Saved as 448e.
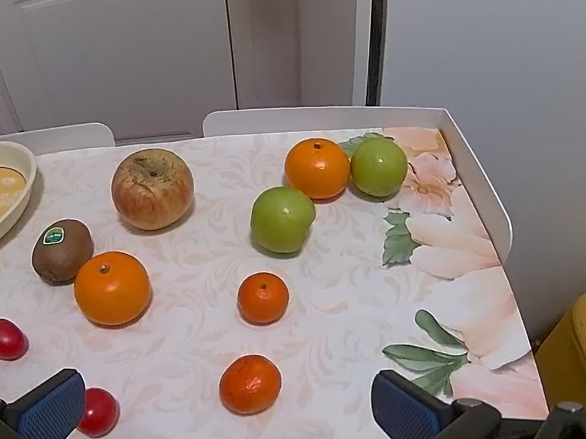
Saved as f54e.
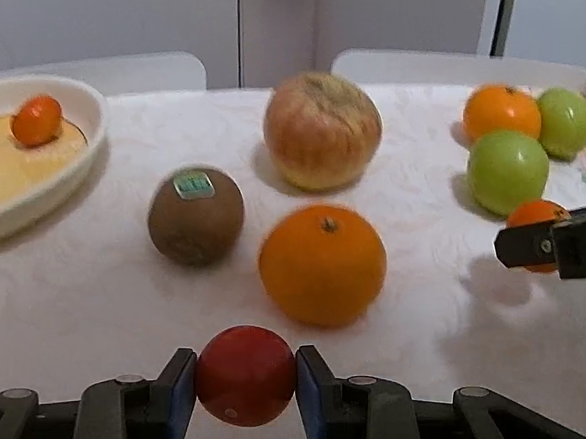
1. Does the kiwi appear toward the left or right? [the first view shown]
left
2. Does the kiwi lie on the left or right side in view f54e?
left
